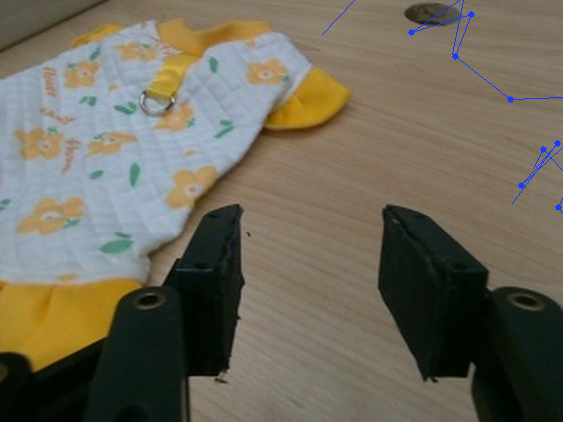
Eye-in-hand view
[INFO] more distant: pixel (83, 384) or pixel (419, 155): Pixel (419, 155).
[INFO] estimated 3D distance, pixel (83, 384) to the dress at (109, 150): 18.4 centimeters.
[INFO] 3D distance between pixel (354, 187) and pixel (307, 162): 3.3 centimeters.
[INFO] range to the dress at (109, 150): 22.1 centimeters.
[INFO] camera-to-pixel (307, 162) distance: 22.4 centimeters.
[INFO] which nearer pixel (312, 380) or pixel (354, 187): Pixel (312, 380).
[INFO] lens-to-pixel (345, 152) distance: 22.8 centimeters.
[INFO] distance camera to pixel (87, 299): 15.9 centimeters.
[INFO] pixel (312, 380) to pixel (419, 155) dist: 14.2 centimeters.
